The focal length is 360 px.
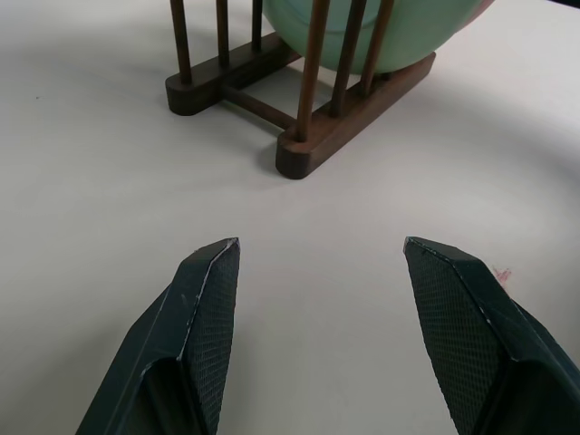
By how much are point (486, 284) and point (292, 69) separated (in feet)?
0.911

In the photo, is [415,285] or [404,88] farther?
[404,88]

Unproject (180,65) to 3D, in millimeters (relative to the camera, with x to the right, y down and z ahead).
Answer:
(-73, -102, 235)

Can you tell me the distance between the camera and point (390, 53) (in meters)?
0.237

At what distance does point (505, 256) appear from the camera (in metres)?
0.191

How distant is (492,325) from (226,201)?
15.4 centimetres

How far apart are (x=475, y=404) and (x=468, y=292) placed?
2.1 cm

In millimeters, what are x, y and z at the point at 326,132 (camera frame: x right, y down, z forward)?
(22, -53, 219)

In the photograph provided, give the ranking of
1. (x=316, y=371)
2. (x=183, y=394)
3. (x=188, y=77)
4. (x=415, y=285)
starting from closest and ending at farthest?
(x=183, y=394) → (x=415, y=285) → (x=316, y=371) → (x=188, y=77)

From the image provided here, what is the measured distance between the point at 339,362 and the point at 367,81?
188mm

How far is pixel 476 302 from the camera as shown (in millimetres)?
67

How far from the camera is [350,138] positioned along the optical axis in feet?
0.805

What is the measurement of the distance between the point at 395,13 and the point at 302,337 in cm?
19.4

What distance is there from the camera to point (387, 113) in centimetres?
27.9

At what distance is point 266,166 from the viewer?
221mm

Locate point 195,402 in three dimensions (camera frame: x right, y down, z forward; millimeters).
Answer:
(-17, 32, 63)

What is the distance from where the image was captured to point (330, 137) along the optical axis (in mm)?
218

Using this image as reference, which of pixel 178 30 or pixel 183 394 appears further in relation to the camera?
pixel 178 30

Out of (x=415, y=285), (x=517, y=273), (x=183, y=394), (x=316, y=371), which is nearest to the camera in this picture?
(x=183, y=394)

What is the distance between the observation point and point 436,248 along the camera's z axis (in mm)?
88

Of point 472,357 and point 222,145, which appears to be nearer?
point 472,357

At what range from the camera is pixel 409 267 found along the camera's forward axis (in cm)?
10.2

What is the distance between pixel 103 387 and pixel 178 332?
0.014 m
